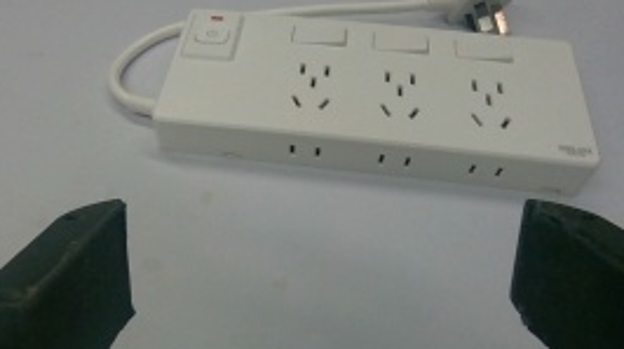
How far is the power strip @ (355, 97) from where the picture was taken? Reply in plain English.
From where the picture was taken, the power strip @ (355, 97) is about 0.255 m away.
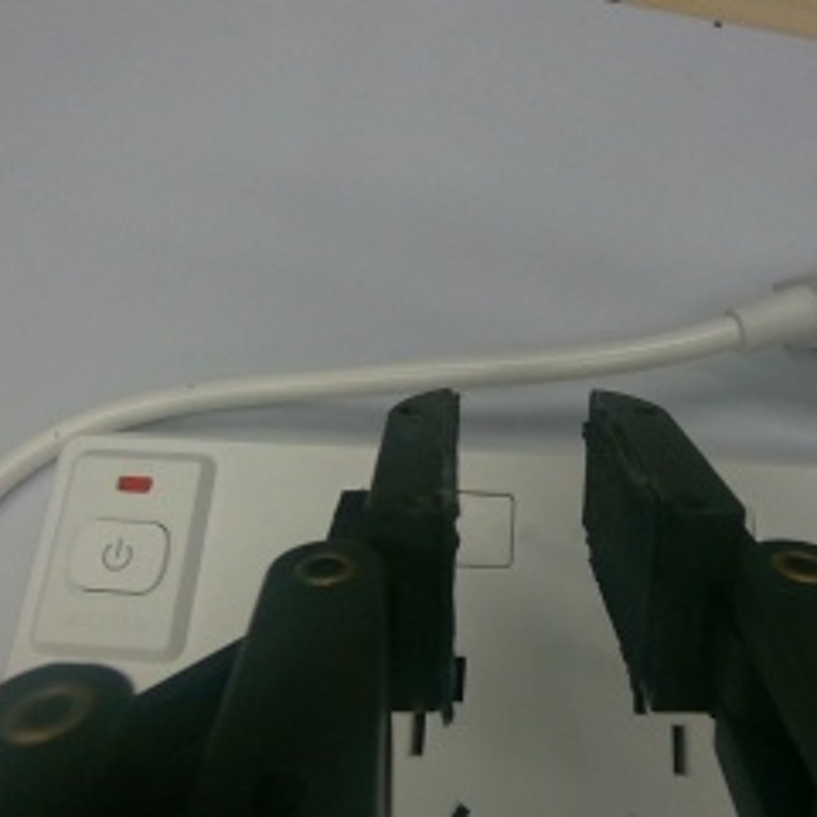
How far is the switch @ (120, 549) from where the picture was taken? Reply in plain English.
From where the picture was taken, the switch @ (120, 549) is about 0.139 m away.
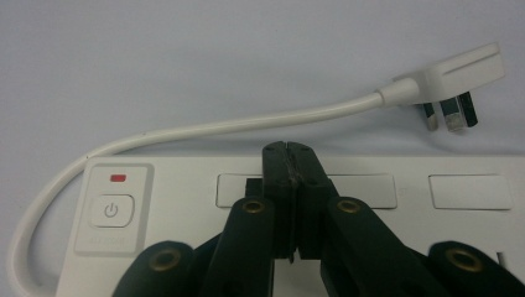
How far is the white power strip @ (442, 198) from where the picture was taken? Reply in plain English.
From where the picture was taken, the white power strip @ (442, 198) is about 0.107 m away.
